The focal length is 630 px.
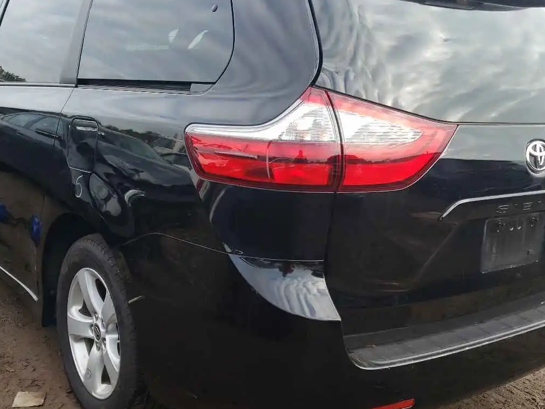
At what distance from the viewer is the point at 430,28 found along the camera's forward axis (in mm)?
1889

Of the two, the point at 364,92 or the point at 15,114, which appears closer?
the point at 364,92

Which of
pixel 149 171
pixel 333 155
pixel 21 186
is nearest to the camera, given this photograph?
pixel 333 155

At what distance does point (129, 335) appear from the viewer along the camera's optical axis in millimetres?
2079

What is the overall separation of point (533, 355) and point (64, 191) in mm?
1772

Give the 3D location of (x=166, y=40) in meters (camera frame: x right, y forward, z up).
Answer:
(-0.36, 2.15, 0.55)

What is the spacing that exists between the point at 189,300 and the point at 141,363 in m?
0.40

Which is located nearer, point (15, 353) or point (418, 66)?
point (418, 66)

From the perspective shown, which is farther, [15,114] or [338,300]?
[15,114]

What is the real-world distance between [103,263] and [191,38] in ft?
2.69

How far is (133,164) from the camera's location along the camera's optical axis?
6.51 ft

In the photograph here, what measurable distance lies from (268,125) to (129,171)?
57 centimetres

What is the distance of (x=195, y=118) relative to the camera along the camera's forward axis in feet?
6.01

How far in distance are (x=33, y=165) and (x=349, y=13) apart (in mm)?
1522

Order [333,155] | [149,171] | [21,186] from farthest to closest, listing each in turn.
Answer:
[21,186] > [149,171] > [333,155]

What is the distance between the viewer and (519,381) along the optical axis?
3.06 m

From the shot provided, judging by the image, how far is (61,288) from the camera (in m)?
2.57

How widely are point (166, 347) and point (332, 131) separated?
0.84 metres

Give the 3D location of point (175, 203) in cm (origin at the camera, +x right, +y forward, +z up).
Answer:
(-28, 181, 0)

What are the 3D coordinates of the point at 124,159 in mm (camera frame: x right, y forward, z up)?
(-478, 2027, 144)

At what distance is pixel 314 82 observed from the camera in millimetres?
1663

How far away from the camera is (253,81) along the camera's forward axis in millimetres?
1758

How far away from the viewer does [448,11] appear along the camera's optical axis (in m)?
1.97
